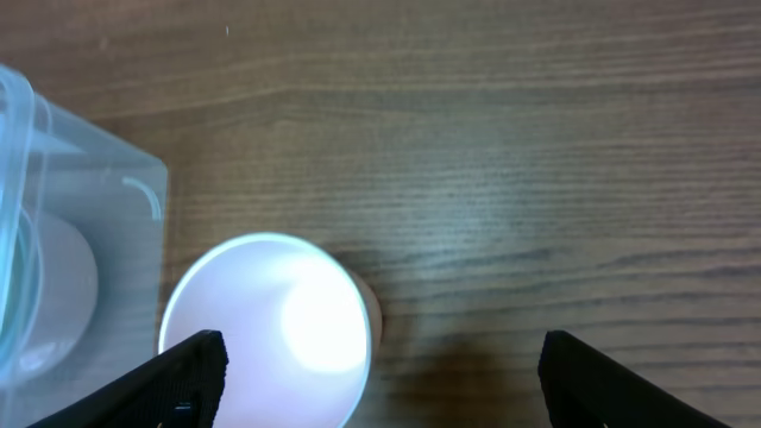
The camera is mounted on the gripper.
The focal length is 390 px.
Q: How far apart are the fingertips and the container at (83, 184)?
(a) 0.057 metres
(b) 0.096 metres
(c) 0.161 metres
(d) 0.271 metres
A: (c) 0.161 metres
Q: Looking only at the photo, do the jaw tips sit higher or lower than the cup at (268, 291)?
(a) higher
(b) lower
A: (b) lower
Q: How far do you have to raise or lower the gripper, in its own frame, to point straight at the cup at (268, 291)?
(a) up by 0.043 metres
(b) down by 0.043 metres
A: (b) down by 0.043 metres
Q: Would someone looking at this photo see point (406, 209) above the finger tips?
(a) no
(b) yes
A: (b) yes
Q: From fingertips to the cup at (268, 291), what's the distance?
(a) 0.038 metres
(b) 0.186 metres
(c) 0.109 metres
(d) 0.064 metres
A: (c) 0.109 metres
